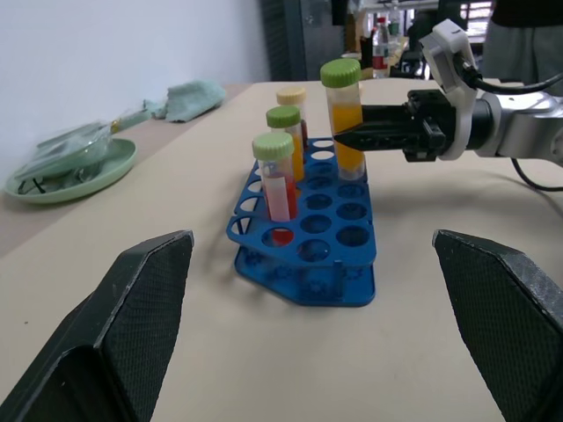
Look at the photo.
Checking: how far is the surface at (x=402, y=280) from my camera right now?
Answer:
28.8 centimeters.
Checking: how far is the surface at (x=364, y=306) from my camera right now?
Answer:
27.2 centimeters.
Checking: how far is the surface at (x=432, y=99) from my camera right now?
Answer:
30.7 centimeters.
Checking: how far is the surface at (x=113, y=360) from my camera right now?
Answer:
5.9 centimeters.
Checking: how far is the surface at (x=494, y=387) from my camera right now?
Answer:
7.4 centimeters.
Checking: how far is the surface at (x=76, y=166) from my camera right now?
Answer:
51.0 centimeters.
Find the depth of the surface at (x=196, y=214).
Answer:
41.8 centimeters.
